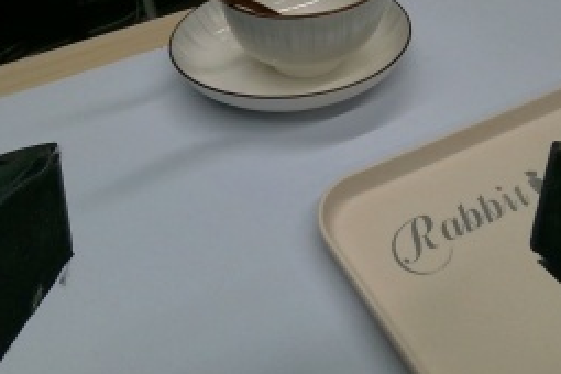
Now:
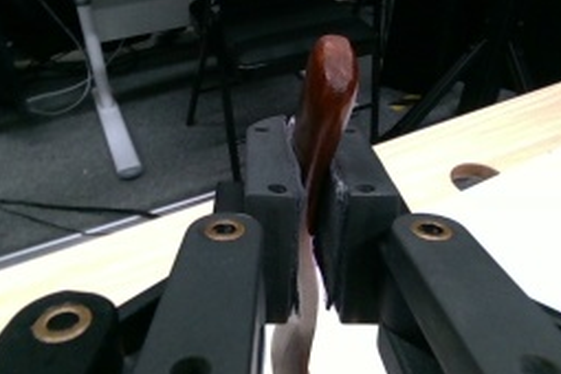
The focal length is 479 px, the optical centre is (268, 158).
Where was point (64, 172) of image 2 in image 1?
hidden
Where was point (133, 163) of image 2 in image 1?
hidden
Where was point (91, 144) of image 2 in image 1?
hidden
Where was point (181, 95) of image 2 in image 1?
hidden
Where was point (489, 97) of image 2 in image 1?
out of view
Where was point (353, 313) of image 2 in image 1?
on the gripper
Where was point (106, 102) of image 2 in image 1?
hidden
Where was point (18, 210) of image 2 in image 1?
hidden
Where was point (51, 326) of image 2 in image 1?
on the gripper
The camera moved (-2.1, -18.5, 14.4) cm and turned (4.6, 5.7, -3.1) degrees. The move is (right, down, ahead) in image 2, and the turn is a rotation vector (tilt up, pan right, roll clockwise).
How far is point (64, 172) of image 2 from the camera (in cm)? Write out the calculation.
Same point in image 1: hidden, so can't triangulate
Depth by eye ≈ 140.6 cm
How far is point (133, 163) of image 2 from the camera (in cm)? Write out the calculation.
Same point in image 1: hidden, so can't triangulate
Depth by eye ≈ 137.0 cm
